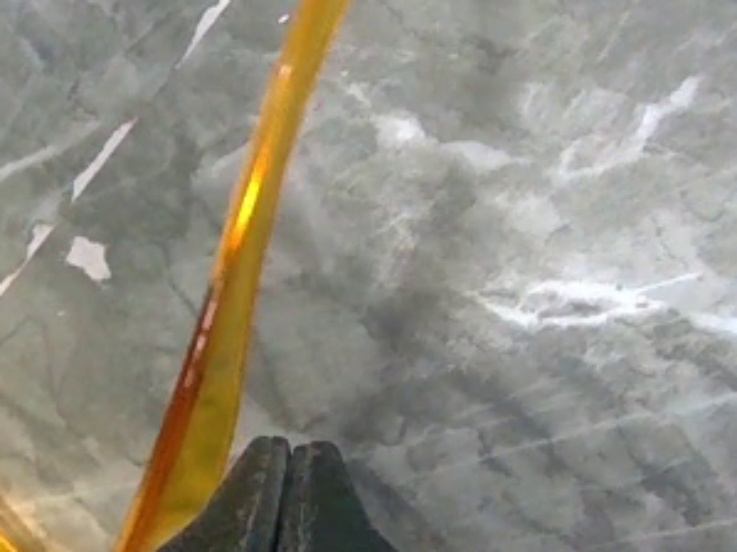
Let me know the depth of point (289, 173). Give it in millimeters. Answer in JSON.
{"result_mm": 149}

Let me know the depth of point (602, 496). Give it in millimeters. Answer in JSON.
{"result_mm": 135}

Let me know the depth of point (230, 35). Give it in millimeters. Answer in JSON.
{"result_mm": 151}

Let me know the depth of point (400, 365). Give it in millimeters. Answer in JSON.
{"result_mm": 145}

Let me know the depth of point (499, 410). Give it in millimeters. Answer in JSON.
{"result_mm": 140}

Let me know the depth of point (38, 331). Give it in millimeters. Answer in JSON.
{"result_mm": 174}

